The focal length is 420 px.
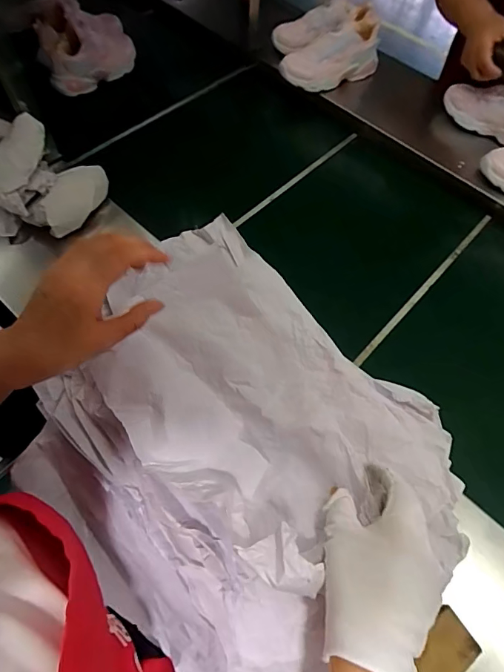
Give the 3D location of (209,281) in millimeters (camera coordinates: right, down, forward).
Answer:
(-44, -57, 433)

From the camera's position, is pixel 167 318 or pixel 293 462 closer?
pixel 293 462

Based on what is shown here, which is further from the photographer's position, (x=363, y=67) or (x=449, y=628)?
(x=363, y=67)

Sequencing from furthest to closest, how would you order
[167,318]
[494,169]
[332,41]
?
[332,41]
[494,169]
[167,318]

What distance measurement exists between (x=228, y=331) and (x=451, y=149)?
2.428 feet

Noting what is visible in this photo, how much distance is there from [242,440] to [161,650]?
9.21 inches

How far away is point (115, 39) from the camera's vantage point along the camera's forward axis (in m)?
0.93

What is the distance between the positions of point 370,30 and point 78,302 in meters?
0.90

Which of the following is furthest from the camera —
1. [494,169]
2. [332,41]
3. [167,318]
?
[332,41]

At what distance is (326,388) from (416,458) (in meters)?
0.10

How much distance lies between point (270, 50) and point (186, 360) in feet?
3.08

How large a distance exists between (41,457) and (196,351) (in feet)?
0.66

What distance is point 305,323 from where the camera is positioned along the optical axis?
42.3 cm

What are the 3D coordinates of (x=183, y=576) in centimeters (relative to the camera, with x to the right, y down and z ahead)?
(-6.1, 21.5, 37.1)

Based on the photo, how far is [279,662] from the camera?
33.8 centimetres

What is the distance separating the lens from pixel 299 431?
1.247 feet

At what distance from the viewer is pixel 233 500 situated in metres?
0.34

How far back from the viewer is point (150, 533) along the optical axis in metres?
0.38

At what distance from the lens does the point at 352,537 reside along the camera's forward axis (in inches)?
11.76

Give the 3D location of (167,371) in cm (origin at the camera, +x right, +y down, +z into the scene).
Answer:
(-8.4, 3.5, 40.9)

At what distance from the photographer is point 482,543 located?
0.49 metres

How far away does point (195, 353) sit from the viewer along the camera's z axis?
41.7 centimetres

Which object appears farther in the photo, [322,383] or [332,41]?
[332,41]
